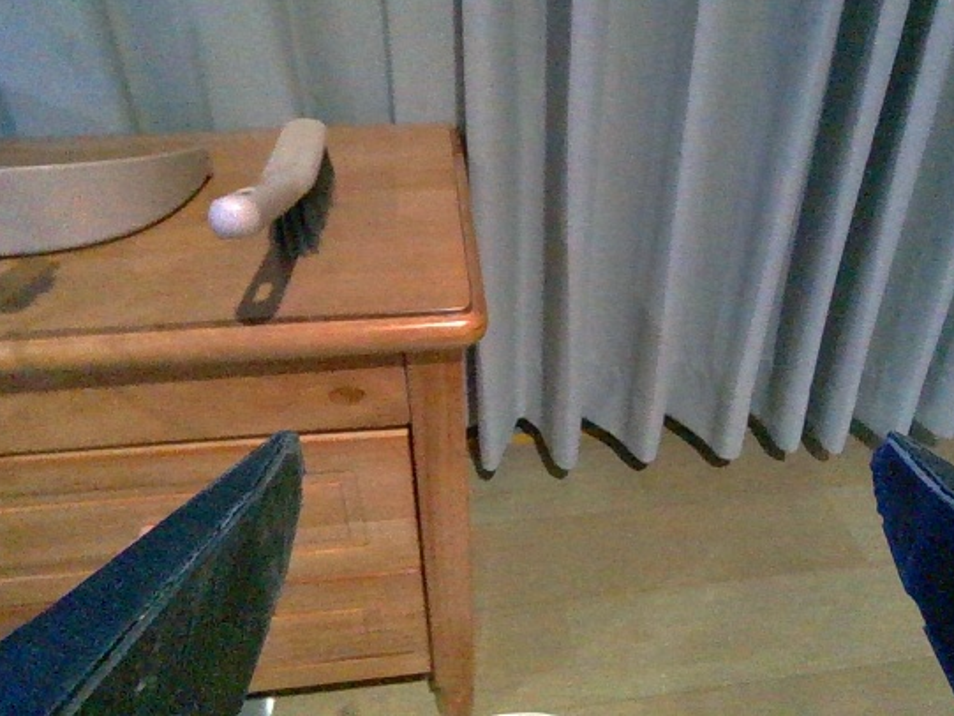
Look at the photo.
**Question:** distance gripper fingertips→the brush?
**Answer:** 14.8 inches

